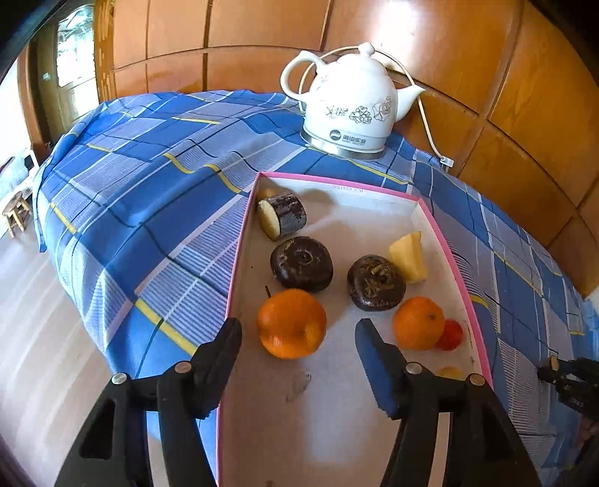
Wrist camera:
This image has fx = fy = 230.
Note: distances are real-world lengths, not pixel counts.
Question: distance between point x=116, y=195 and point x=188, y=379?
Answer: 0.243 meters

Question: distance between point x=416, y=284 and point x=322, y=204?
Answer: 0.126 meters

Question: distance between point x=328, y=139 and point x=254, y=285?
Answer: 0.269 meters

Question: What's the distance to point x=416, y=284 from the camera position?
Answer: 0.194 meters

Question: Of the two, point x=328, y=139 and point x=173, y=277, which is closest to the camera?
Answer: point x=173, y=277

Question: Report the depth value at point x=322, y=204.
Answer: 0.240 meters

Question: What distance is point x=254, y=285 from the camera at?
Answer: 0.172 meters

